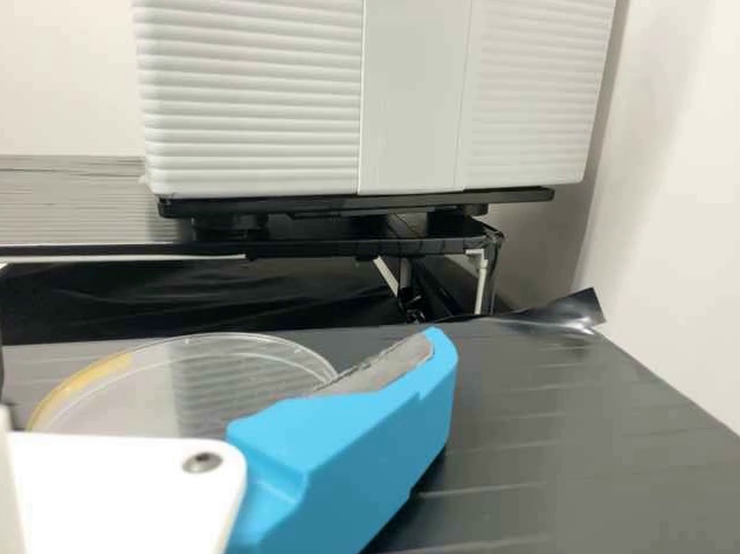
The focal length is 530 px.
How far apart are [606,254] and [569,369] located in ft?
0.861

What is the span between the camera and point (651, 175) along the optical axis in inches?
14.78

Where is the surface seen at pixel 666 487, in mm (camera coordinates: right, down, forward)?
(79, 57, 142)

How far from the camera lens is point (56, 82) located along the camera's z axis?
0.908m

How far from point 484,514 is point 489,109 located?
0.983 feet

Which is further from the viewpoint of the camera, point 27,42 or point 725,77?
point 27,42

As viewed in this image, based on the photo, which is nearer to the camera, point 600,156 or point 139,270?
point 600,156

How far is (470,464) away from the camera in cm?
14.6

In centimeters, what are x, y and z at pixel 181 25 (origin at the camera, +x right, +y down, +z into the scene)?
(-10.0, -13.4, 28.2)

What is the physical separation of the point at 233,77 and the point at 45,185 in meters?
0.430

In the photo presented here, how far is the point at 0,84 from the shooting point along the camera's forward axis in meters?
0.891

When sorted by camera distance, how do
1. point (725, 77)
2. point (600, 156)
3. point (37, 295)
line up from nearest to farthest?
point (725, 77) < point (600, 156) < point (37, 295)

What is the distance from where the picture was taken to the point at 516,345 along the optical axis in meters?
0.217

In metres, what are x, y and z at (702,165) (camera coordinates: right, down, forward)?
(0.209, -0.070, 0.334)

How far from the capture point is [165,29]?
0.280 metres

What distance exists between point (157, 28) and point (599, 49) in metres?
0.299

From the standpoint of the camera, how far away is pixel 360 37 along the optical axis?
318 mm

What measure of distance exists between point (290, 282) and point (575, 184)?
489mm

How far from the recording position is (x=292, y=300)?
0.766m

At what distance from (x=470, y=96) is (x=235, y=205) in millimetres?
173

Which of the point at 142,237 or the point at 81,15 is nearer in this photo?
the point at 142,237

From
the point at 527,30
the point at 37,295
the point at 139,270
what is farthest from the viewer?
the point at 139,270

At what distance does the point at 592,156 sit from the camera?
0.433m
